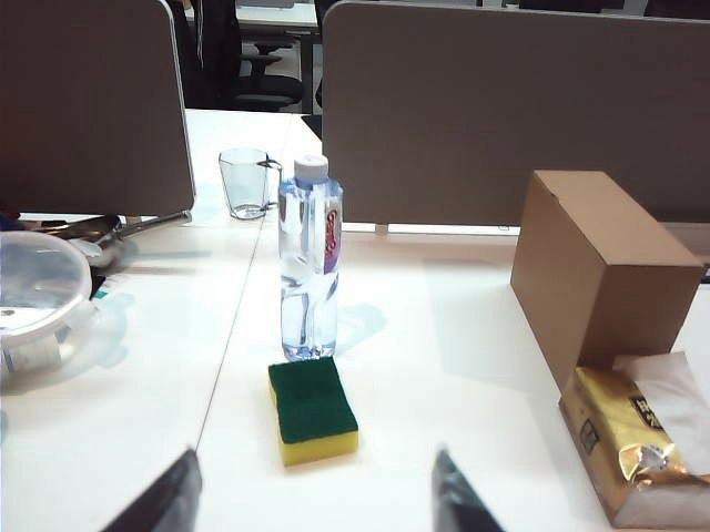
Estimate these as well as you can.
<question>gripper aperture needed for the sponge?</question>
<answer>0.066 meters</answer>
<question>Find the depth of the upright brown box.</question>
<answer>0.460 meters</answer>
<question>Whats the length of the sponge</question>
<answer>0.102 meters</answer>
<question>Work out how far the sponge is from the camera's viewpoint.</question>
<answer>0.473 meters</answer>
